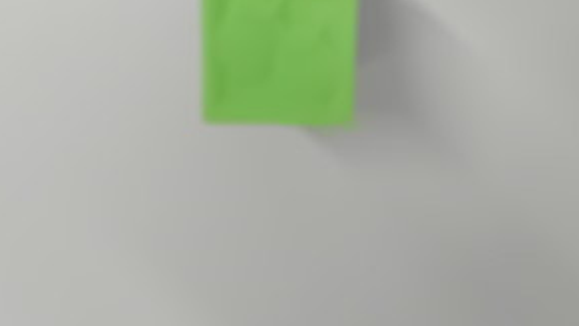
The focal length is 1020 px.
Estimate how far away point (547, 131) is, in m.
0.473
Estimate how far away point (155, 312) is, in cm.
49.6
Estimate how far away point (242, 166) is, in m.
0.476
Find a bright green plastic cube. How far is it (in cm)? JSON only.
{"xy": [276, 13], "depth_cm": 35.6}
